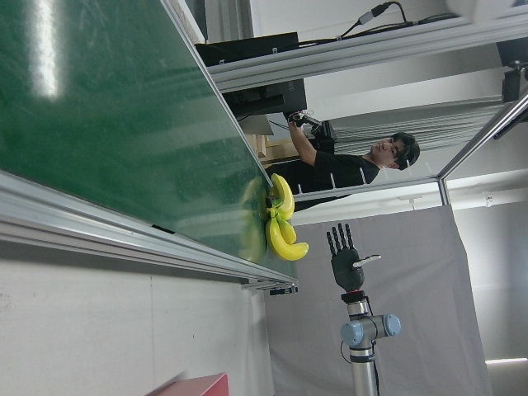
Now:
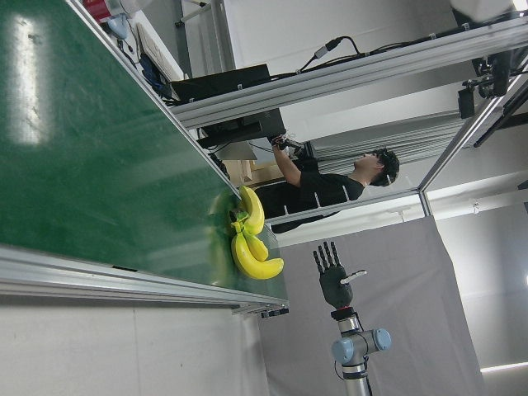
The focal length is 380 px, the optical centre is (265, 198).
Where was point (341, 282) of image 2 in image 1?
[354, 265]
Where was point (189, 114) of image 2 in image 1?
[217, 76]
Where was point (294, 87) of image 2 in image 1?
[334, 53]
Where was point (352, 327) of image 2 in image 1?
[362, 310]
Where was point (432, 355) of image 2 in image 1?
[438, 345]
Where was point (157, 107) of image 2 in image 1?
[195, 64]
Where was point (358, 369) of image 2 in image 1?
[366, 353]
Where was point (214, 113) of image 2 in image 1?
[245, 77]
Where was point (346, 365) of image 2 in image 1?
[354, 348]
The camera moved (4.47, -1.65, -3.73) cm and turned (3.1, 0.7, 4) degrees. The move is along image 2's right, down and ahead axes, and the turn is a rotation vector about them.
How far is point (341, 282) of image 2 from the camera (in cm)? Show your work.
Same point in image 1: (354, 265)
Lens distortion: small
With the camera's turn undone = (354, 265) rotated by (-3.1, -0.7, -4) degrees = (355, 280)
Parallax in x = 355 − 341 = 14 px
Pixels from centre = 355 − 265 = 90 px
Depth = (focal length × move right − pixels from centre × move ahead) ÷ parallax = (380 × 4.47 − 90 × (-3.73)) ÷ 14 = (1698.6 − (-335.7)) ÷ 14 = 2034.3 ÷ 14 = 145.3 cm
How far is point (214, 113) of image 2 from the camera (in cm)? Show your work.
Same point in image 1: (245, 77)
Lens distortion: small
With the camera's turn undone = (245, 77) rotated by (-3.1, -0.7, -4) degrees = (233, 101)
Parallax in x = 233 − 214 = 19 px
Pixels from centre = 233 − 265 = -32 px
Depth = (focal length × move right − pixels from centre × move ahead) ÷ parallax = (380 × 4.47 − (-32) × (-3.73)) ÷ 19 = (1698.6 − 119.36) ÷ 19 = 1579.24 ÷ 19 = 83.1 cm
